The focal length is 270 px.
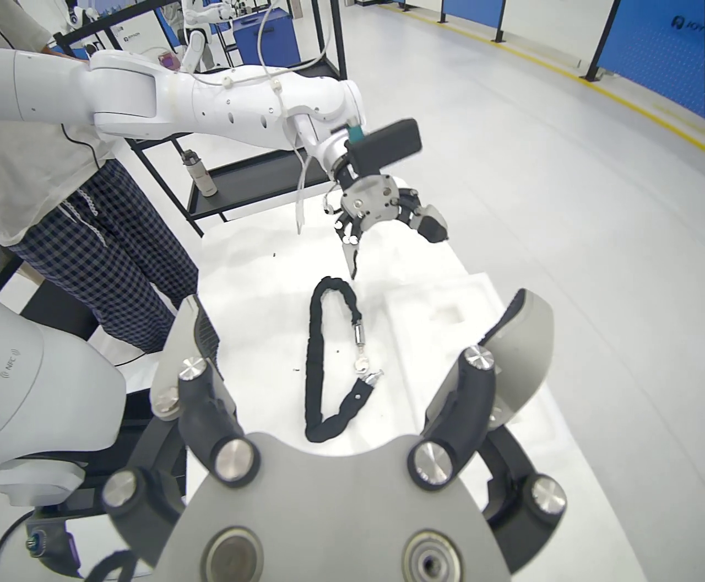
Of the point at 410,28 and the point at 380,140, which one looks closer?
the point at 380,140

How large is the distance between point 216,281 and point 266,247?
5.81 inches

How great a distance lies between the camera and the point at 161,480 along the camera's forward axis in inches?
2.68

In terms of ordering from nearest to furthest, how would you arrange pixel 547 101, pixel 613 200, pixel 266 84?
pixel 266 84 < pixel 613 200 < pixel 547 101

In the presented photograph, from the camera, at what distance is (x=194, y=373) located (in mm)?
82

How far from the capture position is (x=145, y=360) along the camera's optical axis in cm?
83.7

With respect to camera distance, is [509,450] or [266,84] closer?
[509,450]

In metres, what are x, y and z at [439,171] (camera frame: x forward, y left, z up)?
(1.685, -0.633, 0.705)

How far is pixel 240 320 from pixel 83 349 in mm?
260

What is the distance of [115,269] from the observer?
2.379ft

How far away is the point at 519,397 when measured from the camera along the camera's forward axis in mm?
77

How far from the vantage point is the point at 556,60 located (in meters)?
2.368

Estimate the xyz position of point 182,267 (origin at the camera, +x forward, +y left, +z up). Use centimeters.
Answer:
(93.3, 57.2, 4.4)

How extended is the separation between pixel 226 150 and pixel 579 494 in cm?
290.1

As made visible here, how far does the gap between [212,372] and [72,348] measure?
497 millimetres

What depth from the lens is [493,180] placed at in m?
1.554

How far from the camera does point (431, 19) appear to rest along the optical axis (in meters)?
3.797
